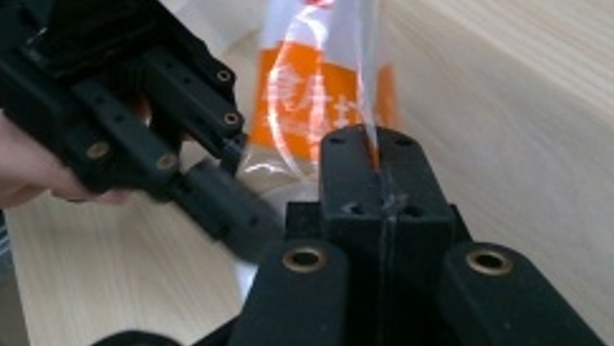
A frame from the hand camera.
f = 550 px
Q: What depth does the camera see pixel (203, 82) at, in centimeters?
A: 22.0 cm
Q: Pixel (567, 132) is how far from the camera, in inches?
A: 9.6 in
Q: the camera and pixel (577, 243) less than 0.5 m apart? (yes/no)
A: Yes
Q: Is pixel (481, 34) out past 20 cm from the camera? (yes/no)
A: Yes
